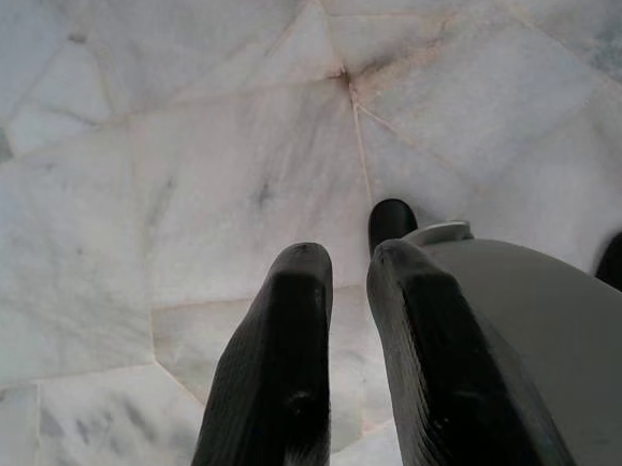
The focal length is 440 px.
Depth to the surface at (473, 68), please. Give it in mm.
About 638 mm.
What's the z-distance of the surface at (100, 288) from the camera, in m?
About 0.751 m.
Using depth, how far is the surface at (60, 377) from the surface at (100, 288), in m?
About 0.176 m.
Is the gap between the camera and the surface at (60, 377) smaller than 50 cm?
No.
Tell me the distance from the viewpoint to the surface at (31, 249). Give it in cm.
About 77.6 cm.
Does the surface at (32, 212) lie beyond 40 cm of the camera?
Yes.
